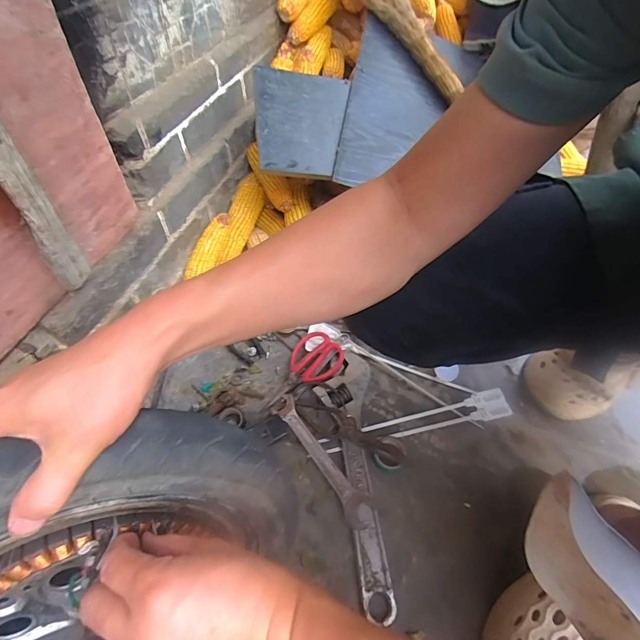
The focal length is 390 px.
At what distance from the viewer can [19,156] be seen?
0.381m

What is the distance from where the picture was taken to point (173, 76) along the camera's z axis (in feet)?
2.029

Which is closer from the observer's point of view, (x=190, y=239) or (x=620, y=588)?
(x=620, y=588)

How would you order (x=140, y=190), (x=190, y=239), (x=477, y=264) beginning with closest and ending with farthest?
(x=477, y=264) < (x=140, y=190) < (x=190, y=239)

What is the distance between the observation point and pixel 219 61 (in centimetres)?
71.2

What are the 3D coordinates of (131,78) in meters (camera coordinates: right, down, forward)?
(-0.264, -0.339, 0.544)

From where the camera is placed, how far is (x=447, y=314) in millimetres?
381

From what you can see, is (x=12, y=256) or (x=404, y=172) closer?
(x=404, y=172)

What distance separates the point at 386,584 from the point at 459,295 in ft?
1.150

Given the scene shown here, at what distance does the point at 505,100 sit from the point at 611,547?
1.056ft

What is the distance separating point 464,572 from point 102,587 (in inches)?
16.70

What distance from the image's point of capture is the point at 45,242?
43.7 cm

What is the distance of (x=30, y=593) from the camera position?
270mm

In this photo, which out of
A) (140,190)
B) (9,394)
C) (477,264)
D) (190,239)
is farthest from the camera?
(190,239)

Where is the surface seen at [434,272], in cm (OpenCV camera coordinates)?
(11.3, -4.6, 38.2)

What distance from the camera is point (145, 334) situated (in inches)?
9.67

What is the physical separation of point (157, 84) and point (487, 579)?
32.27 inches

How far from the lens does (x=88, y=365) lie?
0.232m

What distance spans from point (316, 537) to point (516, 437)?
1.085 ft

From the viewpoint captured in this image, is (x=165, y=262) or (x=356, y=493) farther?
(x=165, y=262)

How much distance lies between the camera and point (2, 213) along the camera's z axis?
407 mm

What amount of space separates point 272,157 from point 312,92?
0.183 m

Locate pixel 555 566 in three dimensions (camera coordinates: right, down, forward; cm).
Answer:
(21.3, 22.3, 35.2)
